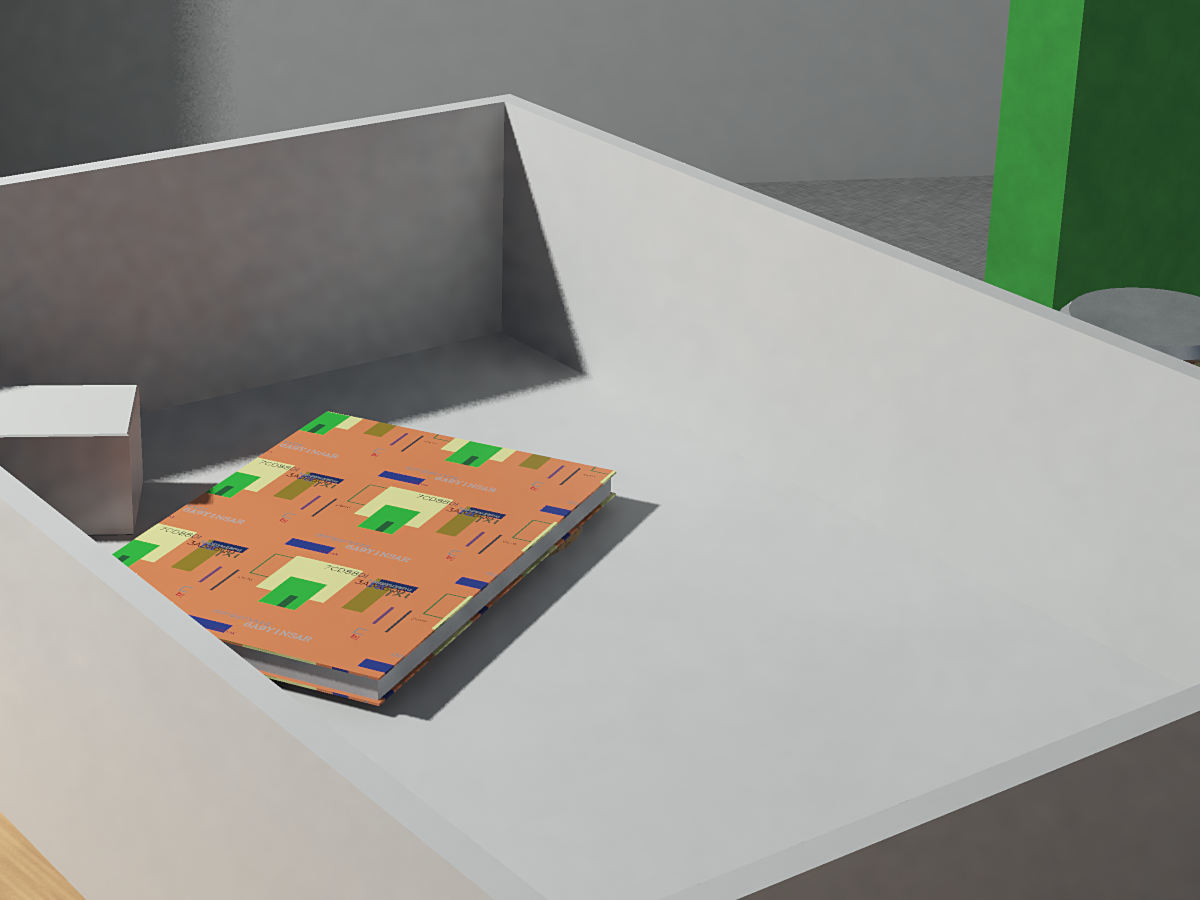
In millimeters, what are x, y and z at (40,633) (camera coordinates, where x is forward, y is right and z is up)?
(760, -170, -56)

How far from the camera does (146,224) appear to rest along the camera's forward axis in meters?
1.100

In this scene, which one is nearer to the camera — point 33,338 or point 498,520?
point 498,520

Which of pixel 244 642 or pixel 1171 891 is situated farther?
pixel 244 642

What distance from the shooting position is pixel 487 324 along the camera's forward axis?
123.4 cm

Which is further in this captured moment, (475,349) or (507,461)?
(475,349)

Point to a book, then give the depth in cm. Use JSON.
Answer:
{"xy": [362, 548], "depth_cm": 97.3}

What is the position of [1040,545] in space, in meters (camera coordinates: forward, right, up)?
(0.964, 0.169, -0.037)

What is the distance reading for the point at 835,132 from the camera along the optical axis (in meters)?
4.434

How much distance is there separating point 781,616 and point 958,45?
11.749ft

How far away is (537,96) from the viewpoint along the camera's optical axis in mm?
4306

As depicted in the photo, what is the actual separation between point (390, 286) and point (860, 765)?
42.4 cm

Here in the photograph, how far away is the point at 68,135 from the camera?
164.58 inches

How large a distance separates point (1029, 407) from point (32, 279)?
428 millimetres

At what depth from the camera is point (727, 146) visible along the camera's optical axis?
4406mm

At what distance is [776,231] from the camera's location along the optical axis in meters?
1.052

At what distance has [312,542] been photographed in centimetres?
97.6

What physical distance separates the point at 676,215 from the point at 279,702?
1.639ft
